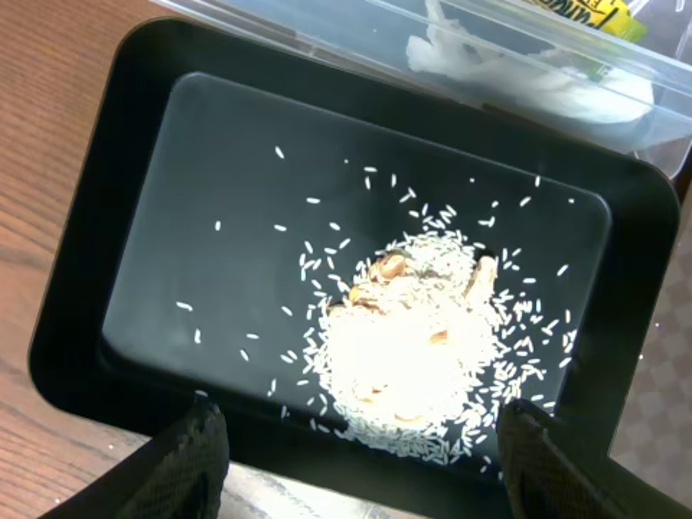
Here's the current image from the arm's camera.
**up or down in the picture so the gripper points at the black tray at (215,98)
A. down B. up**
B. up

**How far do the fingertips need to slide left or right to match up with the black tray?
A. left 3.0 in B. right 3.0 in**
A. left 3.0 in

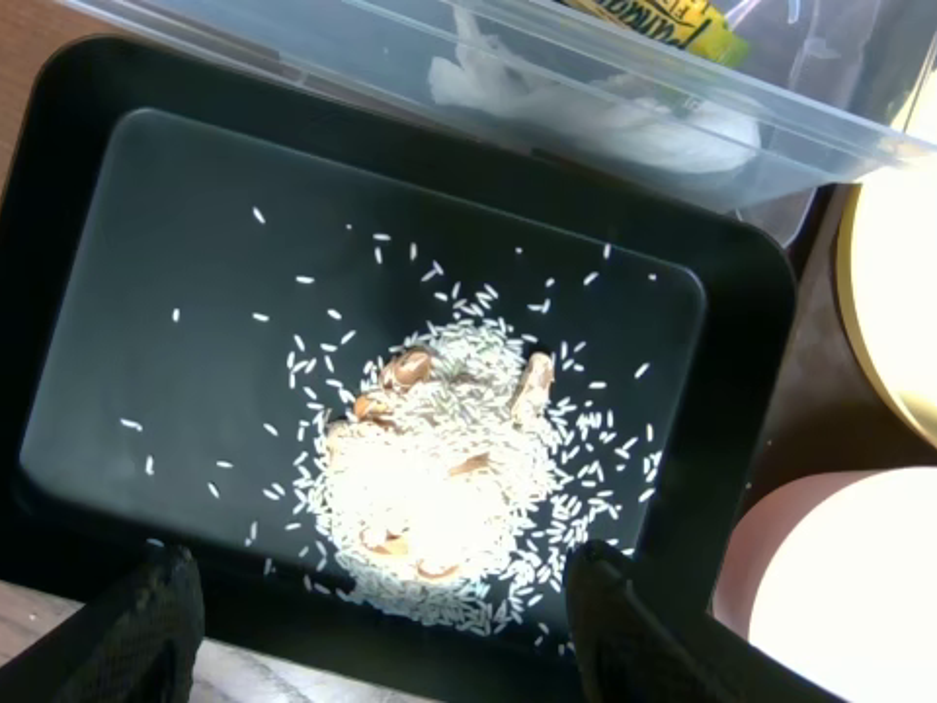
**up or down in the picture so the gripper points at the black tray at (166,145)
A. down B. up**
B. up

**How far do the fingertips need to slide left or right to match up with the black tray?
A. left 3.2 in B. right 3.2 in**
A. left 3.2 in

